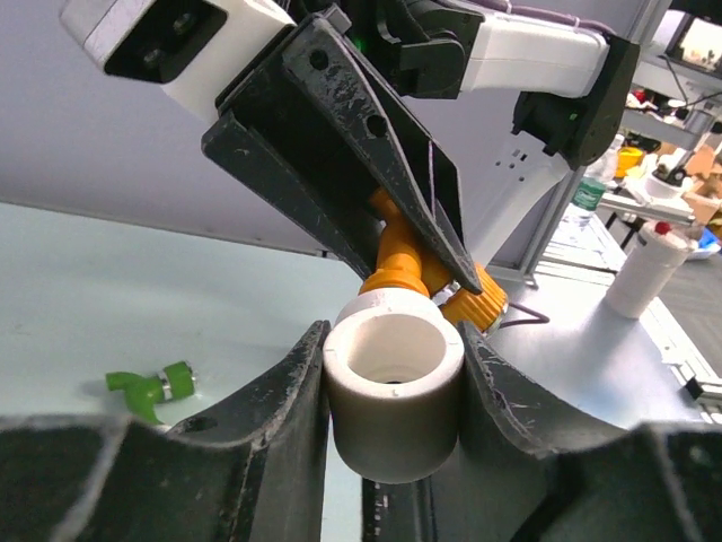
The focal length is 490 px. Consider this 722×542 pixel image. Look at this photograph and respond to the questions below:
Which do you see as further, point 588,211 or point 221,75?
point 588,211

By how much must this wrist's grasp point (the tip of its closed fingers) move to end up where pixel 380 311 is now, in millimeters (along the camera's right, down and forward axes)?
(-6, -8, -23)

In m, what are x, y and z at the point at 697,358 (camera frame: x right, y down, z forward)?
(0.587, 0.152, 0.788)

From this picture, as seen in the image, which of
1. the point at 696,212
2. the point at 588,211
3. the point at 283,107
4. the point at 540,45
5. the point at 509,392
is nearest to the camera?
the point at 509,392

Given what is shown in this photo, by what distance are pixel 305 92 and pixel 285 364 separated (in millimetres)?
121

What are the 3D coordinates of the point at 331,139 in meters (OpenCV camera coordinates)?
(-0.013, -0.059, 0.219)

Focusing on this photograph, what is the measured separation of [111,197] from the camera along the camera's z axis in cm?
83.8

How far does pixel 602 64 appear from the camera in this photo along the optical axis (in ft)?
1.369

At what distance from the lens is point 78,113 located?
2.491 ft

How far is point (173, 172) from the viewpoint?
0.811 meters

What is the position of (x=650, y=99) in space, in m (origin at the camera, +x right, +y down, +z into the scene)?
(0.515, -0.304, 0.813)

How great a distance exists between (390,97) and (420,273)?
79 mm

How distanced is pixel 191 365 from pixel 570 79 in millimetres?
476

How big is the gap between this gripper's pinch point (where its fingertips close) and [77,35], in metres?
0.145

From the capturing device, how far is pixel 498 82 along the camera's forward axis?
361 millimetres

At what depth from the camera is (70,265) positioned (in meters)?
0.677

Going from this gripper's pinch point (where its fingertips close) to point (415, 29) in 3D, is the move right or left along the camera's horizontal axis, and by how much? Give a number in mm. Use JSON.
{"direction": "right", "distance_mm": 21}

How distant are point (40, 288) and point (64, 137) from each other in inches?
10.81

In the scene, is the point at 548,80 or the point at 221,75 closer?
the point at 221,75

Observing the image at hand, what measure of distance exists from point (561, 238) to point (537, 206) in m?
0.261

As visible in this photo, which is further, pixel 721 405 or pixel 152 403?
pixel 721 405

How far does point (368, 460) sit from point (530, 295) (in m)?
0.786

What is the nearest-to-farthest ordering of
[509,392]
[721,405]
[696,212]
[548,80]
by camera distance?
[509,392]
[548,80]
[721,405]
[696,212]

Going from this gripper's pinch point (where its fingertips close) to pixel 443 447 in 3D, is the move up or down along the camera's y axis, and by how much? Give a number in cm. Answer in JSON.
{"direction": "down", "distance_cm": 2.5}

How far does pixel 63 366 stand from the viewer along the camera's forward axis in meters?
0.550

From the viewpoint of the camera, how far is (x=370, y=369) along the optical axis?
0.124 m

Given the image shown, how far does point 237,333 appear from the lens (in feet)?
2.090
